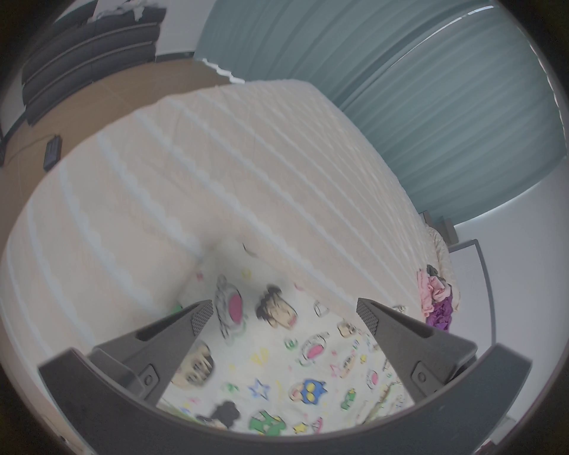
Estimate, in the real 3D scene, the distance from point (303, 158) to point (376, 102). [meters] 1.169 m
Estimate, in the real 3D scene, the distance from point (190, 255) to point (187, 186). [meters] 0.091 m
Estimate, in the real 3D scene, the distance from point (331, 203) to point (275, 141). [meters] 0.187 m
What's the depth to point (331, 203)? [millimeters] 334 mm
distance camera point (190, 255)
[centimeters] 15.4 cm
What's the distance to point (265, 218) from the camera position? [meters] 0.227 m
